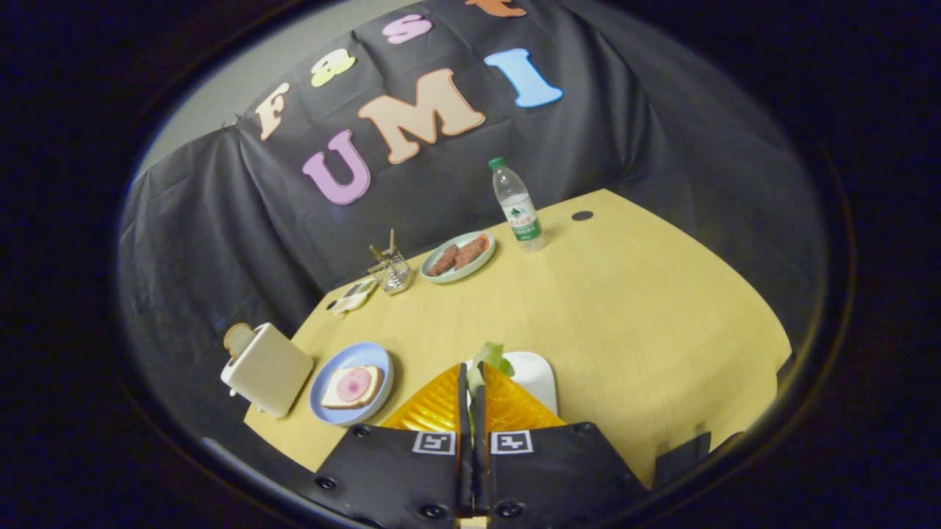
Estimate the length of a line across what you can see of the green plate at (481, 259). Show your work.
True size ≈ 22.1 cm
Opposite edges: (423, 276), (495, 239)
Size in pixels = √((495 - 423)² + (276 - 239)²) = 81 px
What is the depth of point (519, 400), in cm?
9.9
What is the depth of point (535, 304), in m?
0.387
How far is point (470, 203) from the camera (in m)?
0.846
